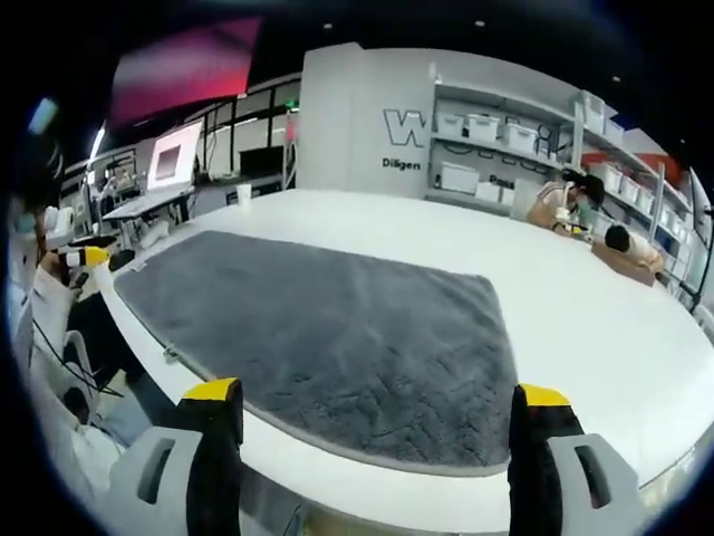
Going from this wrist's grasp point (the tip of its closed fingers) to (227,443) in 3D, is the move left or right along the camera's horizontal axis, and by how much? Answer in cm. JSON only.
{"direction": "left", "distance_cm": 6.0}

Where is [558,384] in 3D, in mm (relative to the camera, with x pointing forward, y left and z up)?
(179, -209, -118)

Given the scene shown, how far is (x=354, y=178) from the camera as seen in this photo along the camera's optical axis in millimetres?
2837

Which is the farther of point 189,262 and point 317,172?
point 317,172

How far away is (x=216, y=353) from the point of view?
200 mm

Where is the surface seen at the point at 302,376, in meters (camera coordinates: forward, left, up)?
(0.194, 0.060, -0.089)

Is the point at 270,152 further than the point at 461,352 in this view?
Yes

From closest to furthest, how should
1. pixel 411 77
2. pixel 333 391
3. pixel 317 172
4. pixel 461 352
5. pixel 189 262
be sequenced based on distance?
pixel 333 391 → pixel 461 352 → pixel 189 262 → pixel 411 77 → pixel 317 172

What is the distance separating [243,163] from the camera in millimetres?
3356

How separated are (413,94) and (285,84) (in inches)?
92.68

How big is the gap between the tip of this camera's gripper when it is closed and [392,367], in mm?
88

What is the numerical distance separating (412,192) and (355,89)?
1563 millimetres

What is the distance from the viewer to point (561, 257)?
1.901 feet

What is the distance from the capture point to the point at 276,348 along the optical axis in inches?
8.71

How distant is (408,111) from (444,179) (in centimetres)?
102.7

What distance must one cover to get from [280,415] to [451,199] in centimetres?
249.8

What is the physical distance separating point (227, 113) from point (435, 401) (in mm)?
5565

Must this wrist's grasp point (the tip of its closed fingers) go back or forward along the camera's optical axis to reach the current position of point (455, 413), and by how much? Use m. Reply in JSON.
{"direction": "forward", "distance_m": 0.036}

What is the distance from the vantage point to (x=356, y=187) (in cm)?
288.8

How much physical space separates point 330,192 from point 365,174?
1.818 m

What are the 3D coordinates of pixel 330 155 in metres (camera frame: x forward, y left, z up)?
(2.748, 0.508, 1.592)

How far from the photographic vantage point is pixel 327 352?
224mm

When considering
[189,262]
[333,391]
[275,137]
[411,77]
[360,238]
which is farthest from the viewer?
[275,137]

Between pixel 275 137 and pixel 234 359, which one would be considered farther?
pixel 275 137

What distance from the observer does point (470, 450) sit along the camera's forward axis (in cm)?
13.1

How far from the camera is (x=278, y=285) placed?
0.330 meters

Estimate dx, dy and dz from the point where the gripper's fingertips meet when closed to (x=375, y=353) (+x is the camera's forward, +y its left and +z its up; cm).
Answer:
(9.9, 0.6, -1.9)
